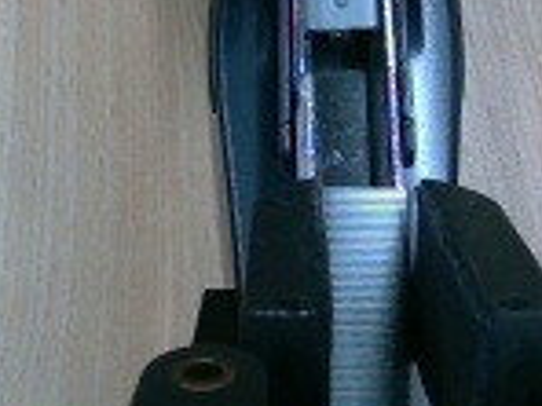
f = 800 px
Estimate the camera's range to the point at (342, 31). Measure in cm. 13.6
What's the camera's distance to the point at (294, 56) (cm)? 13.6
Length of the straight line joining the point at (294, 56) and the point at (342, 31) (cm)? 0.9
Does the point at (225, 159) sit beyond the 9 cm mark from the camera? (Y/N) Y
